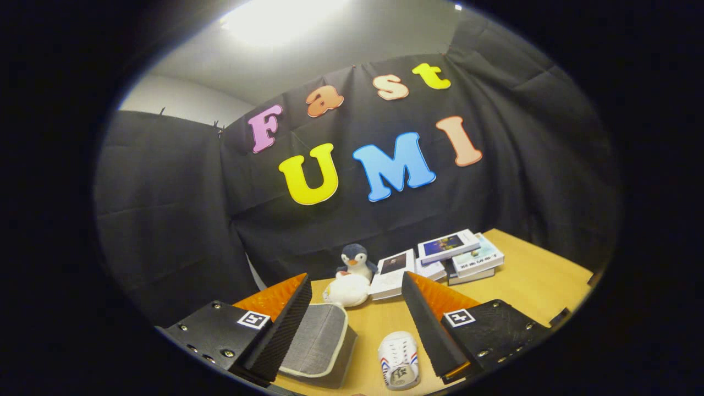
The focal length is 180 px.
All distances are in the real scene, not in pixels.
Q: Judging from the image, how far is the spot at pixel (427, 89) from the spot at pixel (455, 125)?
A: 292 millimetres
Q: Camera-to-spot at pixel (224, 292) range?
A: 681 millimetres
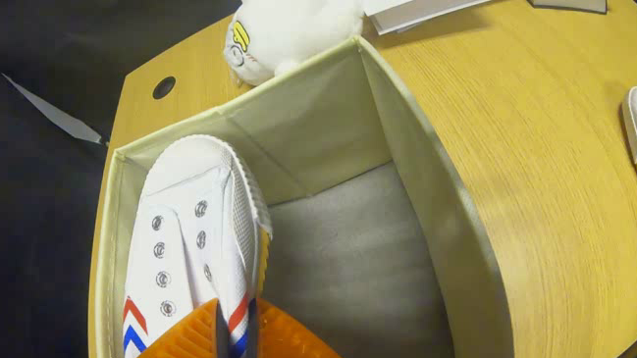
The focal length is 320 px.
Q: Judging from the image, how far is the spot at pixel (363, 208) from the spot at pixel (220, 235)?
A: 190 millimetres
Q: Camera-to-spot at pixel (220, 235) range?
A: 133 millimetres
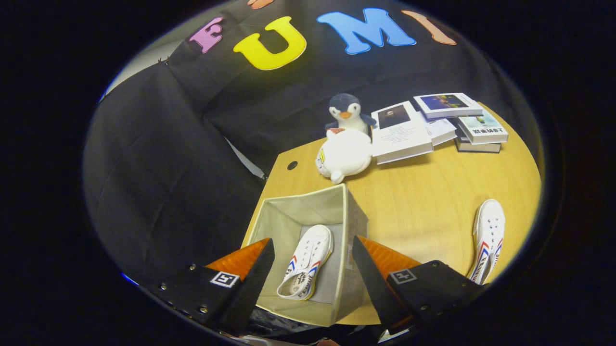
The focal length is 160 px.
Q: Judging from the image, how far is the spot at pixel (203, 154) from the spot at pixel (405, 205)?
A: 952 millimetres
Q: Camera-to-spot at pixel (334, 115) range?
A: 465 millimetres
